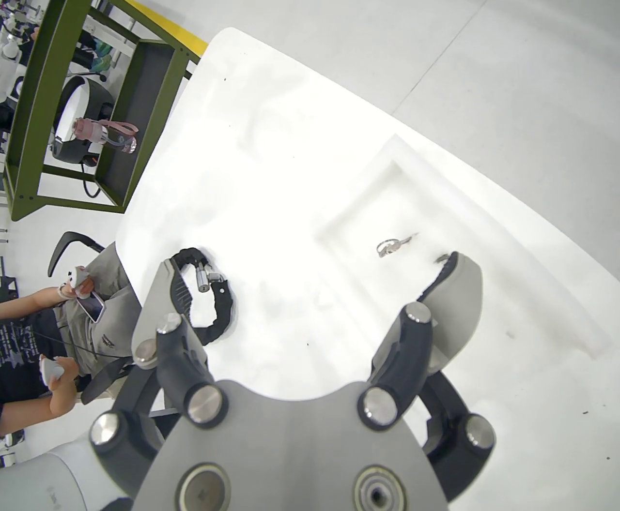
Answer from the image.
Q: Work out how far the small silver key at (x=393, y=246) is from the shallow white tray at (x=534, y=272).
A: roughly 134 mm
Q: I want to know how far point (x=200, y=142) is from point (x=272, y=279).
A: roughly 310 mm
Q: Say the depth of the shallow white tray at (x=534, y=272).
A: roughly 203 mm
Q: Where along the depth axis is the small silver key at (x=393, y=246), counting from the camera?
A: roughly 267 mm
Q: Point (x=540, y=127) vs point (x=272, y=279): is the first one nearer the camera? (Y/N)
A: N
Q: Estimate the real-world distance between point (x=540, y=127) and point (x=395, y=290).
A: roughly 845 mm
